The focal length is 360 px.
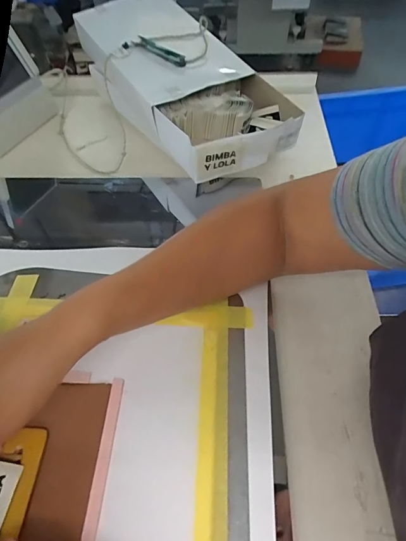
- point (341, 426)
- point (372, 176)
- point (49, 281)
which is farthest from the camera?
point (49, 281)

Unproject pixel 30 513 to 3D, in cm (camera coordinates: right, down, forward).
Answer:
(-12.8, 18.0, 26.5)

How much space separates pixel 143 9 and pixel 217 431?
2.184 feet

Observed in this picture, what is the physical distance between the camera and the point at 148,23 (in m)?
0.600

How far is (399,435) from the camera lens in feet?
0.740

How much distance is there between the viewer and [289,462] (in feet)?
0.984

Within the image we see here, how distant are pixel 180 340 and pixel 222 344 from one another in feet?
0.134

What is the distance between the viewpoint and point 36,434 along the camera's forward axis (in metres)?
0.296

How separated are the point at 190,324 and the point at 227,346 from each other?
0.043 meters

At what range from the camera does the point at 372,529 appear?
10.80 inches

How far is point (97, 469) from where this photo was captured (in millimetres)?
284

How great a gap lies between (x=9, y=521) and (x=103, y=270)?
233 millimetres

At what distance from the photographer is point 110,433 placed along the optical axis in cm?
29.8

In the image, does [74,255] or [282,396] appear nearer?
[282,396]

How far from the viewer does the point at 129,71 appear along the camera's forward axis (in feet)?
1.611

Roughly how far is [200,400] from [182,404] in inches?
0.64

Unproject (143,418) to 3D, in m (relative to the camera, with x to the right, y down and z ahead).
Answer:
(-0.051, 0.126, 0.307)

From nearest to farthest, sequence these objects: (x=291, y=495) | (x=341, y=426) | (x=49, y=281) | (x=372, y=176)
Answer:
(x=372, y=176) < (x=291, y=495) < (x=341, y=426) < (x=49, y=281)

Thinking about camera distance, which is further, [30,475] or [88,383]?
[88,383]

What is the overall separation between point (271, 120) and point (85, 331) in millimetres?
373

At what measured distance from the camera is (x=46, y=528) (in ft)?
0.856

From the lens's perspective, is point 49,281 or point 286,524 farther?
point 49,281

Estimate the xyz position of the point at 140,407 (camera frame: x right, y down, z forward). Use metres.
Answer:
(-0.055, 0.119, 0.312)
